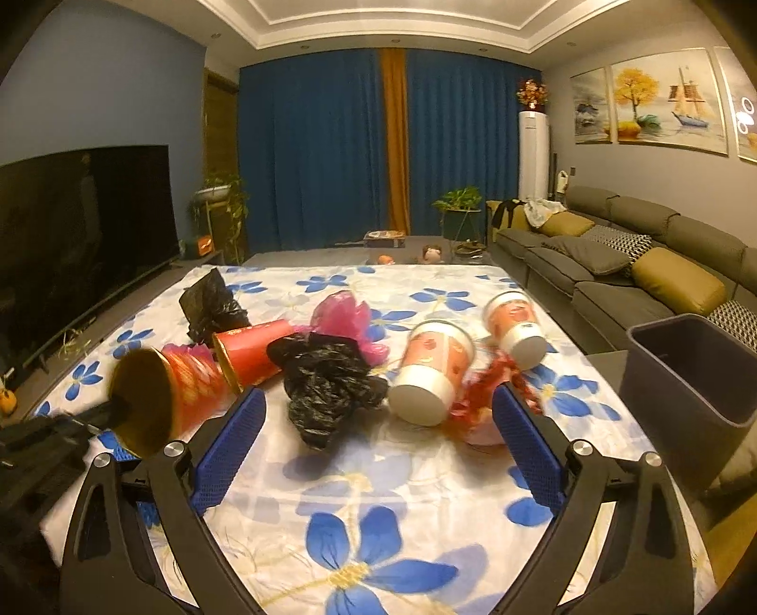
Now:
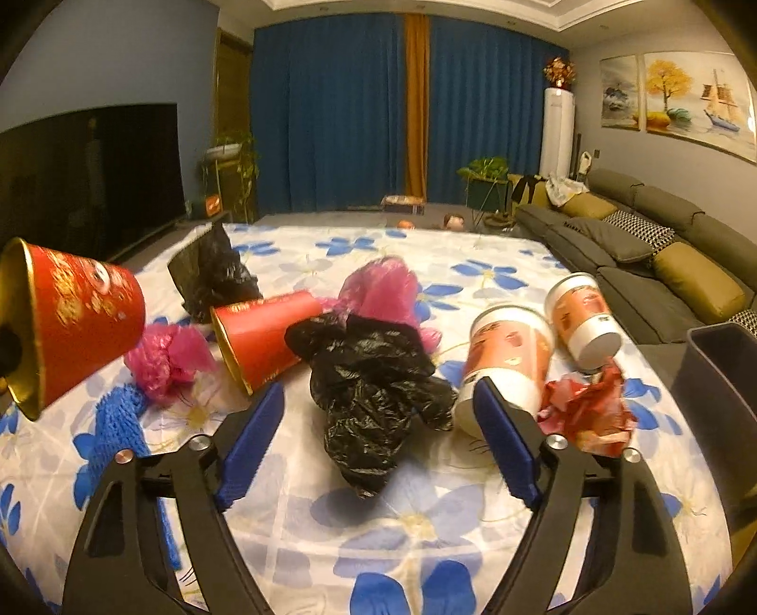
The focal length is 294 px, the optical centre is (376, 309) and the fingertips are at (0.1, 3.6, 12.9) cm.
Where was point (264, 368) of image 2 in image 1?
[253, 375]
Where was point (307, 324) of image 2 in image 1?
[282, 341]
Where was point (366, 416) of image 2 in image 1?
[316, 395]
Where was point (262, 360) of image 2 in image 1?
[251, 369]
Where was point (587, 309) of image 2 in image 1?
[513, 319]
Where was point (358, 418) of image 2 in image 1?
[310, 396]
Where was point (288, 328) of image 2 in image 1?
[268, 345]
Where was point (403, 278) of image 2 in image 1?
[353, 306]
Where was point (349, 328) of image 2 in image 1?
[311, 343]
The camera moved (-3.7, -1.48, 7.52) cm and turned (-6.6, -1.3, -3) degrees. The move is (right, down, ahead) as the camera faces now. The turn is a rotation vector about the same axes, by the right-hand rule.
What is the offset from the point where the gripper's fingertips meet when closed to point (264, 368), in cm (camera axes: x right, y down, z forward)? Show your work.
In image 1: (253, 375)
Lens distortion: too large to triangulate
Depth by eye ≈ 19.9 cm
Right of the camera ≈ -8.2 cm
Down from the camera ≈ 4.3 cm
Offset = (right, down, depth) - fingertips = (-8.2, 4.3, 19.9) - (0.1, 3.6, 12.9) = (-8.3, 0.7, 7.0) cm
If I closed now, would that point be between the fingertips? no
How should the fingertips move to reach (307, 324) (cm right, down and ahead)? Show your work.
In image 1: (282, 341)
Lens distortion: too large to triangulate
Depth by eye ≈ 19.2 cm
Right of the camera = (x - centre x) * depth / focal length = (307 - 376) * 19.2 / 294 = -4.5 cm
Down from the camera = (y - centre y) * depth / focal length = (324 - 309) * 19.2 / 294 = 1.0 cm
Offset = (right, down, depth) - fingertips = (-4.5, 1.0, 19.2) - (0.1, 3.6, 12.9) = (-4.6, -2.6, 6.3) cm
If I closed now, would that point be between the fingertips? no
